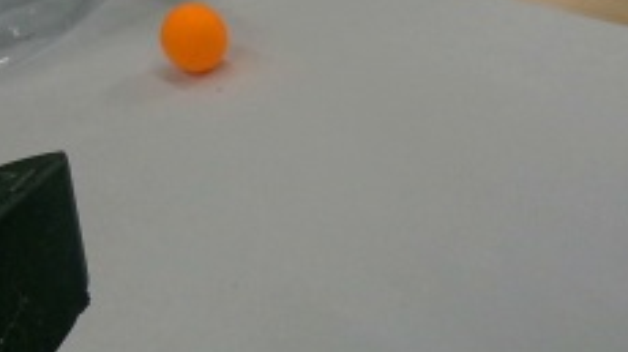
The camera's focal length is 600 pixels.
<question>I'd like to know the width of the ball. Use inches.</question>
<answer>1.6 inches, roughly.</answer>
